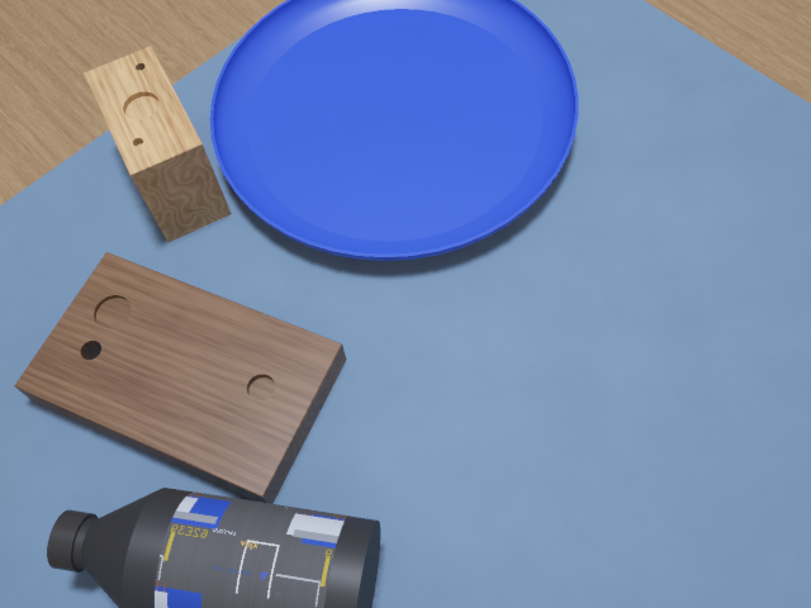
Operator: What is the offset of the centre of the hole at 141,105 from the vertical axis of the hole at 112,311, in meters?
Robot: around 0.117 m
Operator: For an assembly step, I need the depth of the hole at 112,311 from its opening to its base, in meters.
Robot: around 0.004 m
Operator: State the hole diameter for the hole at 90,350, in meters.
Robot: around 0.013 m
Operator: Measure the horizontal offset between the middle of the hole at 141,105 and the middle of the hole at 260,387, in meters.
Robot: around 0.183 m
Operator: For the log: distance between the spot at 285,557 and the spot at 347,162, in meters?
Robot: around 0.283 m
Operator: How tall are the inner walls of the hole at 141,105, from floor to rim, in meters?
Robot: around 0.004 m
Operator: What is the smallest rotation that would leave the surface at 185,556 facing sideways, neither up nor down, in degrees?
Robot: around 84°
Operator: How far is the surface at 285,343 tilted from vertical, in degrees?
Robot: around 90°
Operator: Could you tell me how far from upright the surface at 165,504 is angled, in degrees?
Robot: around 52°
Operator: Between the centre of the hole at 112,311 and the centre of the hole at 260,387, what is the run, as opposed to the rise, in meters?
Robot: around 0.108 m
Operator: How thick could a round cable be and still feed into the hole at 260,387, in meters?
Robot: around 0.016 m
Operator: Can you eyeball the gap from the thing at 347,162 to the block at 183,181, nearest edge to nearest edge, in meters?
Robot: around 0.006 m
